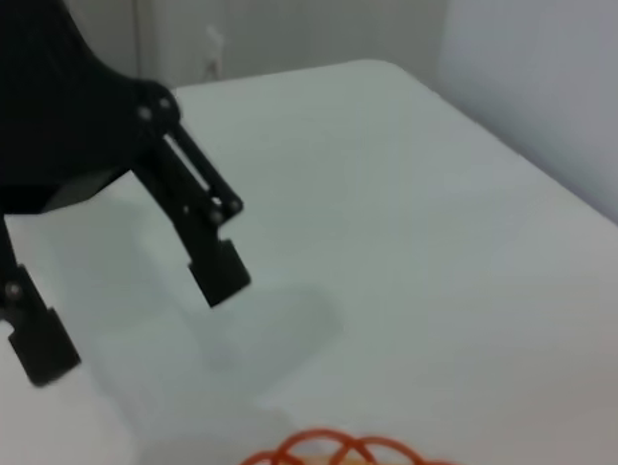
Depth reading at point column 490, row 300? Tell me briefly.
Answer: The depth of point column 490, row 300 is 51.3cm.
How far from point column 484, row 94 is point column 143, row 256? Use a full sentence.
Answer: The actual distance between point column 143, row 256 and point column 484, row 94 is close to 35.6cm.
Note to self: check how much farther point column 439, row 165 is from the camera than point column 143, row 256. Use a full sentence.
Answer: The depth offset of point column 439, row 165 relative to point column 143, row 256 is 12.7cm.
Between point column 490, row 300 and point column 119, row 0, how far is it? Use a full sentence.
Answer: Point column 119, row 0 and point column 490, row 300 sit about 173.0cm from each other.
How much distance separates the camera from point column 123, row 263? Use a full sentence.
Answer: From where the picture was taken, point column 123, row 263 is about 51.0cm away.
From this vantage point, how far off is point column 484, row 94? Use a full sentence.
Answer: Relative to the camera, point column 484, row 94 sits at a depth of 72.1cm.
